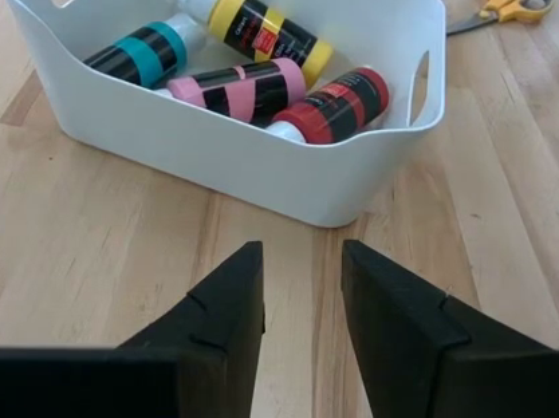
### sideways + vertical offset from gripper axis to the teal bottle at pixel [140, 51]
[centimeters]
8.0 centimeters left / 4.1 centimeters up

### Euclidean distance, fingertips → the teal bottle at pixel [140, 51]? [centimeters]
17.5 centimeters

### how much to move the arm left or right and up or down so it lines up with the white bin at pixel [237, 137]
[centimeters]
2.3 centimeters left / 0.9 centimeters up

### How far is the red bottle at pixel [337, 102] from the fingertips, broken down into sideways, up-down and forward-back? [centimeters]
2.7 centimeters right / 1.5 centimeters up / 13.7 centimeters forward

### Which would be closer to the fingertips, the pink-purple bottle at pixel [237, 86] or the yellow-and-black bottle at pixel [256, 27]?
the pink-purple bottle

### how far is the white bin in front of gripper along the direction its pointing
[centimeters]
8.5 centimeters

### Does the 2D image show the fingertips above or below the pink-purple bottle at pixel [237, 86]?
below

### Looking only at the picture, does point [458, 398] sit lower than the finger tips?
yes

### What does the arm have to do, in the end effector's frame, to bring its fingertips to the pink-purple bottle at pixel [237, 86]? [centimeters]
2.6 centimeters left / 2.4 centimeters up / 13.5 centimeters forward

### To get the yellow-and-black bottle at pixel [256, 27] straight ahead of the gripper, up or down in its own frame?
up

